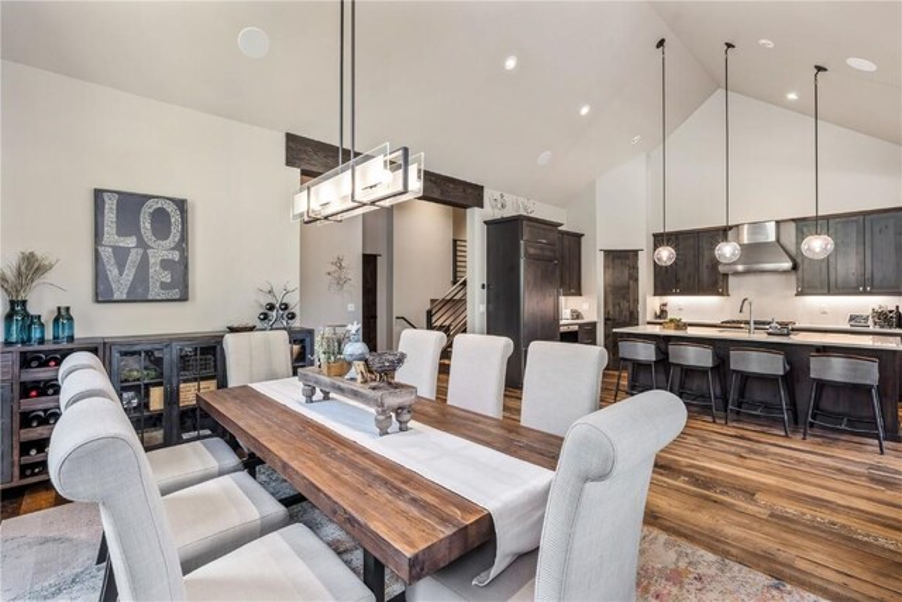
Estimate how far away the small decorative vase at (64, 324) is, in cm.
313.1
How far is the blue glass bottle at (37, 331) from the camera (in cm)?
301.8
